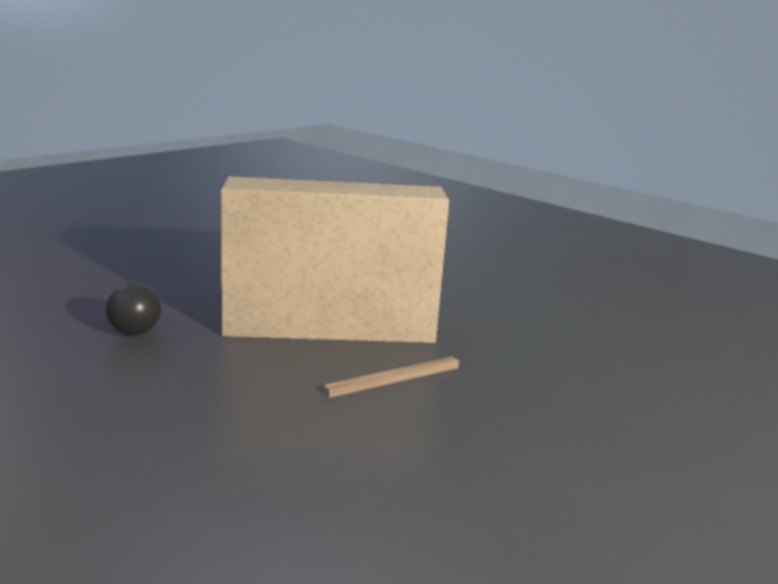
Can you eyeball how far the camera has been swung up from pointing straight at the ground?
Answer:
~69°
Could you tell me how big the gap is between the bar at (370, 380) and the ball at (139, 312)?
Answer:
~149 millimetres
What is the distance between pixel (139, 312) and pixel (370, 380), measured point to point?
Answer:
~179 millimetres
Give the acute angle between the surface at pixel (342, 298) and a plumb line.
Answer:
~0°
